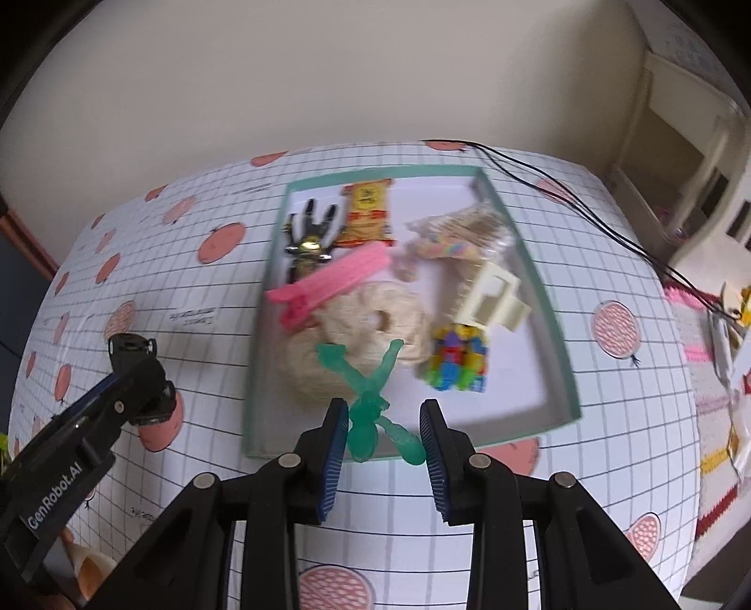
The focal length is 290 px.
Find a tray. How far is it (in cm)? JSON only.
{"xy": [530, 397], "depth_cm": 19.3}
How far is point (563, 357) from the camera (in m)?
0.179
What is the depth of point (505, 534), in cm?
4.9
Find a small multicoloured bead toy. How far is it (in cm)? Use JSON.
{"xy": [457, 363], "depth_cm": 17.4}
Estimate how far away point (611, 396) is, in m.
0.184
